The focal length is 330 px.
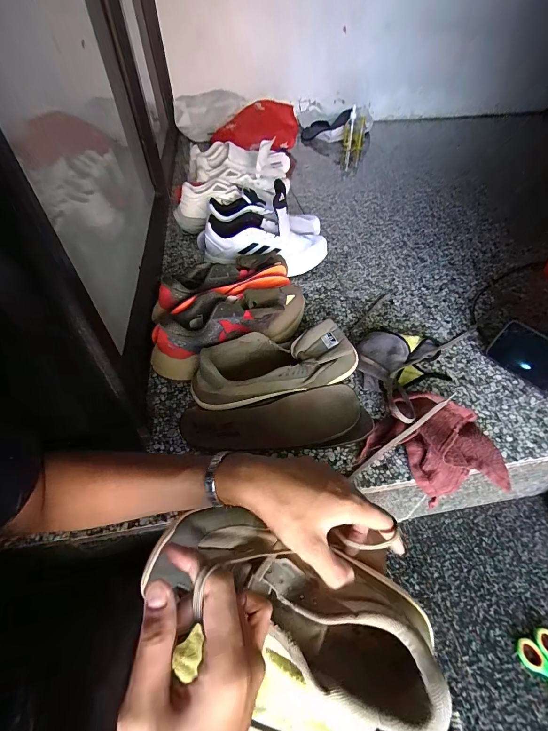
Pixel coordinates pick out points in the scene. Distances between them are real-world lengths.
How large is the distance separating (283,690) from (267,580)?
13.4 centimetres

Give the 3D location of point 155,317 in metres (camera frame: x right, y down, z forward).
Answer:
(-0.227, -0.092, 0.626)

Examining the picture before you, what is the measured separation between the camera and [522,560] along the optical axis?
0.543 metres

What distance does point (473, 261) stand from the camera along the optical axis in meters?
0.841

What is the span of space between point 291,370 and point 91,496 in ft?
0.980

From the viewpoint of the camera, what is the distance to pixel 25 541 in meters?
0.404

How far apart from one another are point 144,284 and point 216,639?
0.779 meters

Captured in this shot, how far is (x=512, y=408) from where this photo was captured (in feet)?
1.765

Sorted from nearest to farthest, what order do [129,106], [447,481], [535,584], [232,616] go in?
1. [232,616]
2. [447,481]
3. [535,584]
4. [129,106]

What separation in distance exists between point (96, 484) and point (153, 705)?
184 mm

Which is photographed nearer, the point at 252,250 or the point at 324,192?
the point at 252,250

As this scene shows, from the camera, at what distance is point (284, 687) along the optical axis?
32.6 cm

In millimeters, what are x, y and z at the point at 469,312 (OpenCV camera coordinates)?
(422, -114, 703)

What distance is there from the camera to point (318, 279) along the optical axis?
0.798m

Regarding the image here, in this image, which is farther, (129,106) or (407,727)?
(129,106)

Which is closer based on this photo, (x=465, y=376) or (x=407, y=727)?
(x=407, y=727)

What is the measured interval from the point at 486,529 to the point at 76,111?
1737 mm

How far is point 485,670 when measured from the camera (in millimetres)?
457

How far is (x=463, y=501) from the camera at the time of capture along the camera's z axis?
0.565 metres

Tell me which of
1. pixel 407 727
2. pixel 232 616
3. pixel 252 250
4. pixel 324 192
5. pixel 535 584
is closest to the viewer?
pixel 232 616

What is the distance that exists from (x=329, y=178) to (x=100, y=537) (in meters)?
1.298

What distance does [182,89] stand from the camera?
1746mm

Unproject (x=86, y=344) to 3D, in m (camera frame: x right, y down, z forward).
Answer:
(-0.203, -0.023, 0.352)
